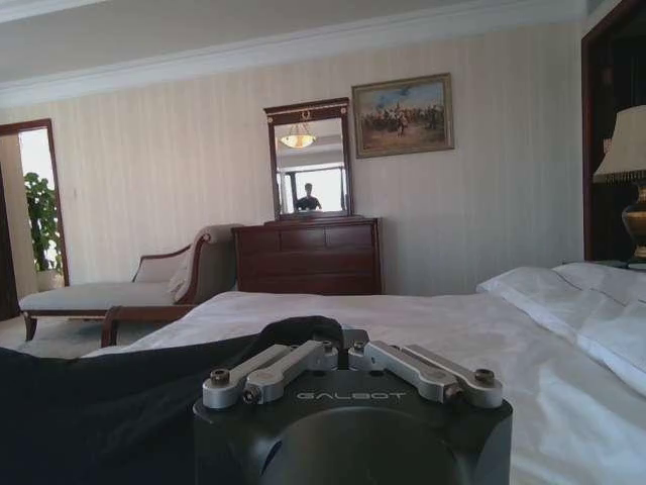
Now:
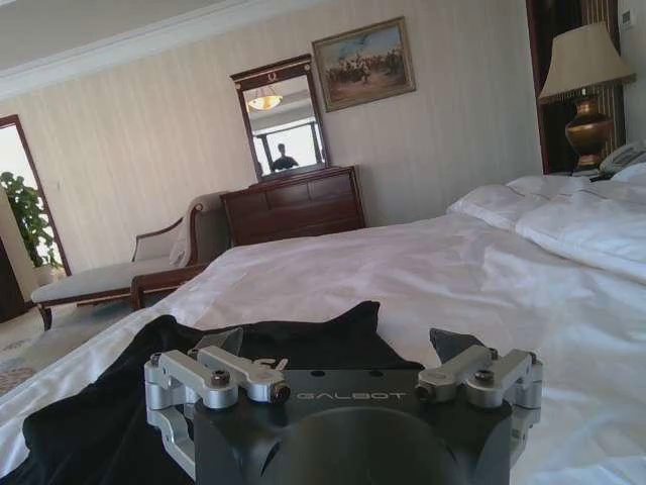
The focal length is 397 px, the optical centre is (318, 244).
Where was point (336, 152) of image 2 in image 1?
[361, 200]
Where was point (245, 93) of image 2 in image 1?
[276, 128]
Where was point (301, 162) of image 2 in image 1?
[324, 205]
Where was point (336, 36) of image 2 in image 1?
[378, 84]
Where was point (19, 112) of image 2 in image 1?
[53, 117]
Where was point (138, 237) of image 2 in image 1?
[143, 258]
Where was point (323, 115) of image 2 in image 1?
[353, 161]
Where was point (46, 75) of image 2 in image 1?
[86, 85]
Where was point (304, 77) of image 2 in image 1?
[338, 120]
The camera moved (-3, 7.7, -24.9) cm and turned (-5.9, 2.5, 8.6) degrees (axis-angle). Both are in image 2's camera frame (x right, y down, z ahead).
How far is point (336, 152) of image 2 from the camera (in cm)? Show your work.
Match in image 1: (361, 200)
Lens distortion: small
Without the rotation = (361, 200) rotated by (5.9, -2.5, -8.6) degrees = (334, 154)
Shift in x = 334 - 336 = -2 px, too small to triangulate
Estimated depth ≈ 363.3 cm
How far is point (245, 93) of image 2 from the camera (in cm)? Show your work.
Match in image 1: (276, 128)
Lens distortion: small
Without the rotation = (276, 128) rotated by (5.9, -2.5, -8.6) degrees = (236, 91)
Shift in x = 236 - 245 = -9 px, too small to triangulate
Estimated depth ≈ 358.6 cm
